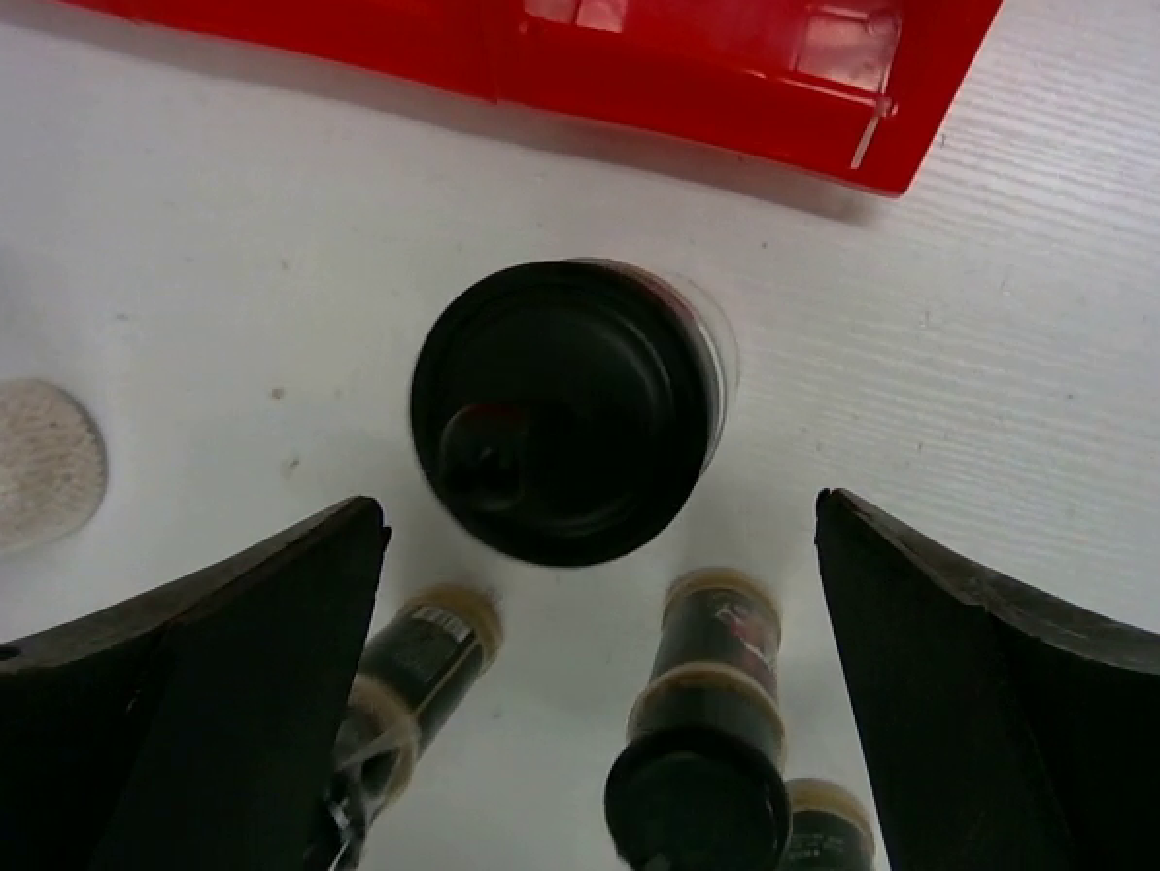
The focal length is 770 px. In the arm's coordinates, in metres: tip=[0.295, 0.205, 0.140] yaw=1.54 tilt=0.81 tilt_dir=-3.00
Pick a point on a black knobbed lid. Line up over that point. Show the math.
Black knobbed lid: at (564, 395)
Where the gripper would land: (598, 509)
Error right in the image ≈ -0.004 m
Error up in the image ≈ 0.022 m
Image right, in the arm's axes = (cos(yaw), sin(yaw)) = (cos(1.54), sin(1.54)) = (0.031, 1.000)
Image up, in the arm's axes = (-sin(yaw), cos(yaw)) = (-1.000, 0.031)
Move = error right · image right + error up · image up = -0.004 · (0.031, 1.000) + 0.022 · (-1.000, 0.031) = (-0.022, -0.003) m
Target = tip + move = (0.295, 0.205) + (-0.022, -0.003) = (0.273, 0.202) m
Distance to move = √((-0.022)² + (-0.003)²) = 0.022 m
Lined up before the move (within 0.02 m)? 0.022 ≥ 0.02, so no
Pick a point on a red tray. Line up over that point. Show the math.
Red tray: at (818, 55)
Where the gripper would land: (598, 509)
Error right in the image ≈ 0.047 m
Error up in the image ≈ 0.117 m
Image right, in the arm's axes = (cos(yaw), sin(yaw)) = (cos(1.54), sin(1.54)) = (0.031, 1.000)
Image up, in the arm's axes = (-sin(yaw), cos(yaw)) = (-1.000, 0.031)
Move = error right · image right + error up · image up = 0.047 · (0.031, 1.000) + 0.117 · (-1.000, 0.031) = (-0.116, 0.051) m
Target = tip + move = (0.295, 0.205) + (-0.116, 0.051) = (0.179, 0.256) m
Distance to move = √((-0.116)² + 0.051²) = 0.127 m
Lined up before the move (within 0.02 m)? 0.127 ≥ 0.02, so no
